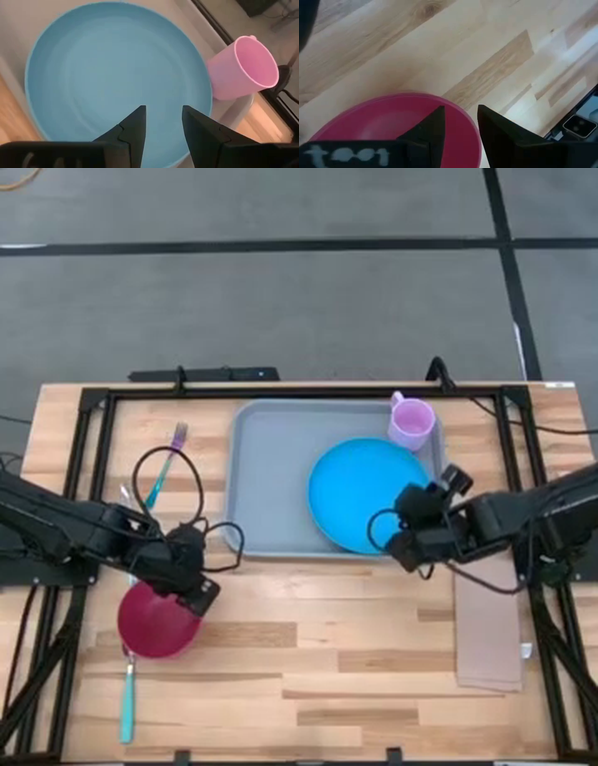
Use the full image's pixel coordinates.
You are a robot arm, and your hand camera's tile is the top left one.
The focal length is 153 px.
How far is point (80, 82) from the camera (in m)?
0.208
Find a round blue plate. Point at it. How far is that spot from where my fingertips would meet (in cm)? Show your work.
Where the fingertips would meet: pixel (164, 110), depth ≈ 10.9 cm
Round blue plate: pixel (117, 70), depth ≈ 23.5 cm
Ahead = object depth − fingertip depth = 23.5 − 10.9 = 12.6 cm
Right of the fingertips ≈ -6.2 cm
Down from the fingertips ≈ -4.1 cm
Total distance = √(ahead² + right² + down²) = √(12.6² + (-6.2)² + (-4.1)²) = 14.6 cm
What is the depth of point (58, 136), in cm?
16.9
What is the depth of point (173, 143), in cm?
22.6
